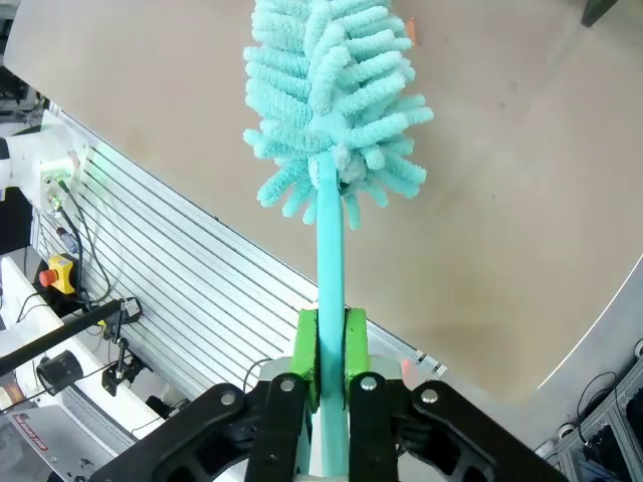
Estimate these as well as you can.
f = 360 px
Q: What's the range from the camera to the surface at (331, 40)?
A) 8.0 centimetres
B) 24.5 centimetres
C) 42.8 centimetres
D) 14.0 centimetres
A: D
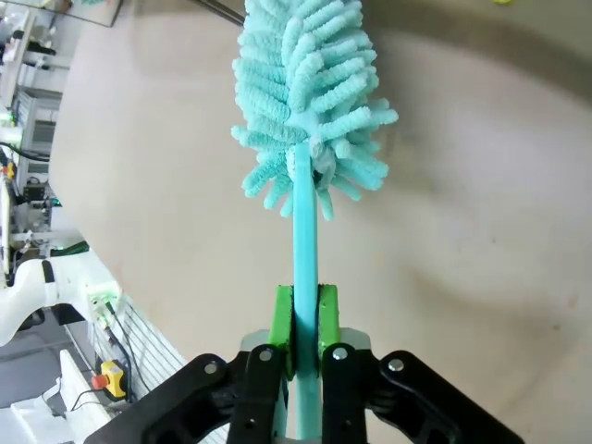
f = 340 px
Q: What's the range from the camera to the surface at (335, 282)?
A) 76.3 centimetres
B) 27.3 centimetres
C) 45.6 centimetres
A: B
